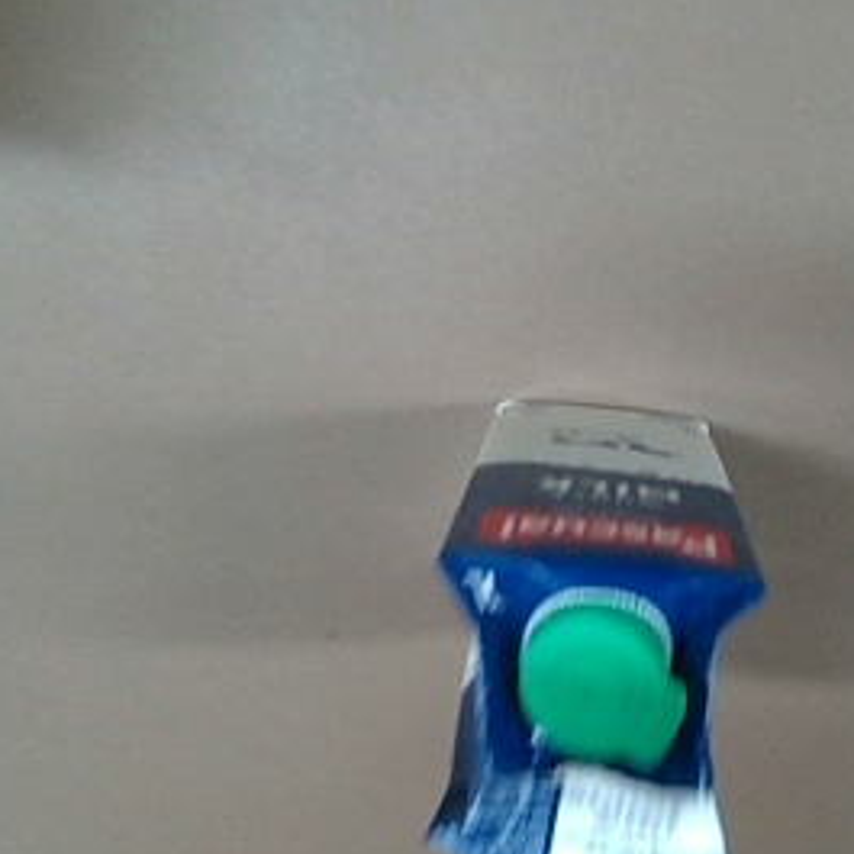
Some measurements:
Operator: Tell me if the green cap @ column 601, row 694 is wider than 0.8 inches.
Robot: yes
Operator: what is distance of the green cap @ column 601, row 694 to the camera
Robot: Maybe 10.2 inches.
